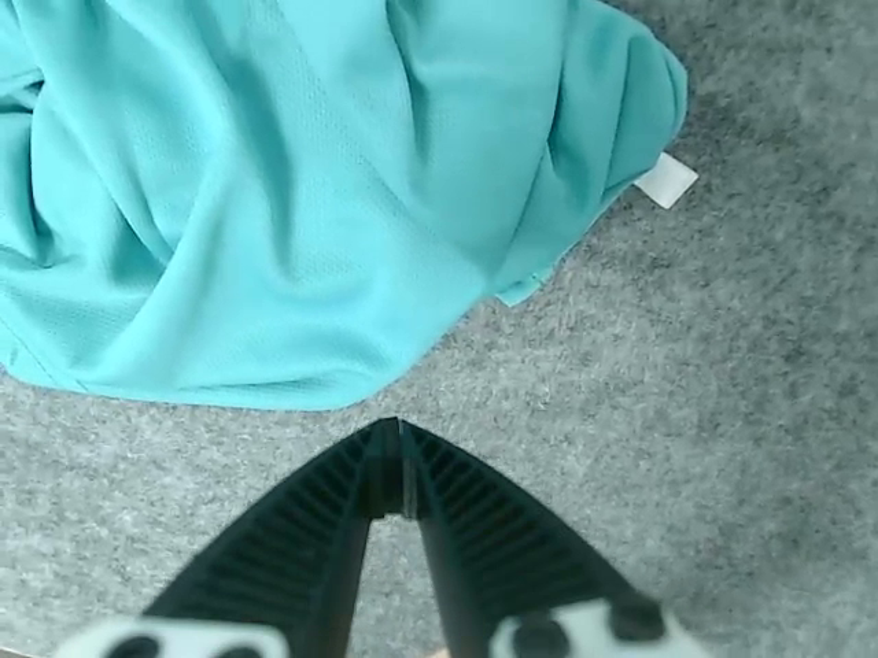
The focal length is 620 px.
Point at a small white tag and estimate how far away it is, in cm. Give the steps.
Pixel: (668, 178)
Edge pixels: (651, 197), (681, 163)
Size in the image = sqrt((681 - 651)^2 + (197 - 163)^2) = 45 px
Real size ≈ 1.2 cm
Depth = focal length * real size / size in the image = 620 * 1.2 / 45 = 16.5 cm
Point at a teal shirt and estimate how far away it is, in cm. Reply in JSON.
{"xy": [264, 195], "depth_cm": 15.9}
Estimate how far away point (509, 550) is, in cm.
9.5
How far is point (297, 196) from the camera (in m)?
0.168
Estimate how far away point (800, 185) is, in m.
0.189
